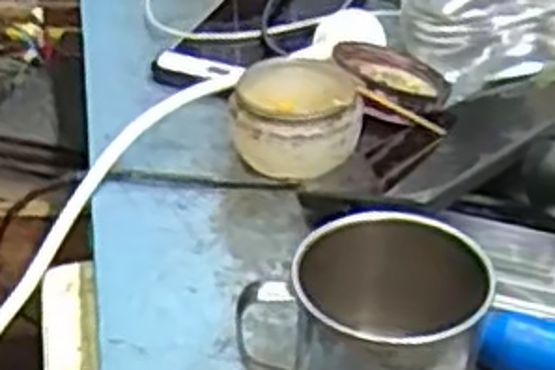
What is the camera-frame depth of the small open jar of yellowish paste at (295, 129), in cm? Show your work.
Edges: (228, 121), (362, 121)
Actual span across the line of sight ≈ 6.6 cm
Span in the image = 362 - 228 = 134 px
Focal length ≈ 1120 px
Distance from the camera = focal length * actual span / span in the image = 1120 * 6.6 / 134 = 55.2 cm
